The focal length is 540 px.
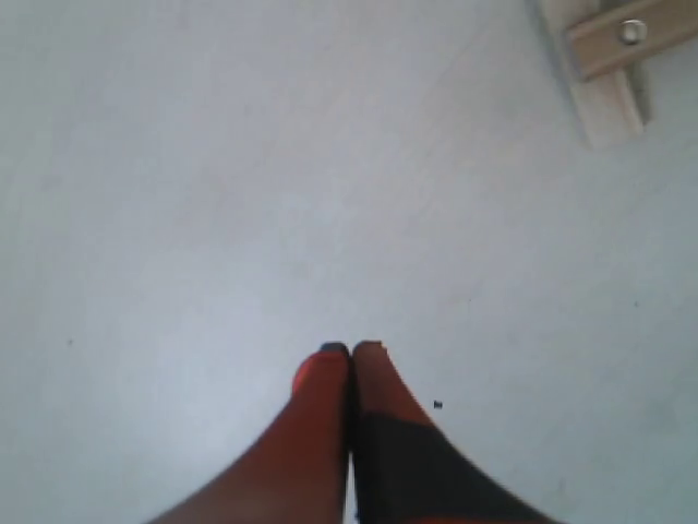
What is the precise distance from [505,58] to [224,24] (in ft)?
0.35

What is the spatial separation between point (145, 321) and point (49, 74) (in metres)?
0.11

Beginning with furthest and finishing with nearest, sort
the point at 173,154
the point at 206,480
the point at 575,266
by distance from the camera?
the point at 206,480 > the point at 173,154 > the point at 575,266

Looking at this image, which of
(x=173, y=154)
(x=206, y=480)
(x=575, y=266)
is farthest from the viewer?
(x=206, y=480)

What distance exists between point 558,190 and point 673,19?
6.3 cm

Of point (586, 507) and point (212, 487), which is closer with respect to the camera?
point (212, 487)

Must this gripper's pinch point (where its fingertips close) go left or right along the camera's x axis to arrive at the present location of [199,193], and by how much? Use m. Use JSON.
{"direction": "left", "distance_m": 0.065}

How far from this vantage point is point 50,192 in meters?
0.24

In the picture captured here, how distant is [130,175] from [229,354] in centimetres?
9.0

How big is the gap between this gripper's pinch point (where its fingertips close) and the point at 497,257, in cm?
10.9

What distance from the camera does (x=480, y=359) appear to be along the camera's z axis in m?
0.22

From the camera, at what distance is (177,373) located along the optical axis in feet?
0.83

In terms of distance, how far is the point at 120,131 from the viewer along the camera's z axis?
0.23 meters

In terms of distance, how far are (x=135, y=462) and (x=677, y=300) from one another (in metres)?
0.25

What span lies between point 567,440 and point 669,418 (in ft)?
0.13

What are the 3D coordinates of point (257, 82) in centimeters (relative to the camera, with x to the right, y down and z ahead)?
(-3.5, -6.1, 21.2)

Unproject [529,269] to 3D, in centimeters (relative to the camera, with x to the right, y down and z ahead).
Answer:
(7.0, 1.2, 20.8)

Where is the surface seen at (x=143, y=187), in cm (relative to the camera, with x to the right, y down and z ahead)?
(-8.8, -2.2, 23.4)

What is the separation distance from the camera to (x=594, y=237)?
0.656 feet

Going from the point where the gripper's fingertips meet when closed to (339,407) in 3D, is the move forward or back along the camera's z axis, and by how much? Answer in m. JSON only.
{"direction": "back", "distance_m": 0.031}

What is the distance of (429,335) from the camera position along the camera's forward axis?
0.22 m

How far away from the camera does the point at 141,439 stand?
0.875 feet

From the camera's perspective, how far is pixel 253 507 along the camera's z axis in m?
0.06

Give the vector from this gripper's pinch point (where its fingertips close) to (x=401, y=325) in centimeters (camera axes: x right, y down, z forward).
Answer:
(2.1, 0.5, 10.5)

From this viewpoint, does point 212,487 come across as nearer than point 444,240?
Yes

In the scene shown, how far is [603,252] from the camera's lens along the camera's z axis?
20.1 centimetres

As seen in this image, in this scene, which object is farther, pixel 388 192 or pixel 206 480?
pixel 206 480
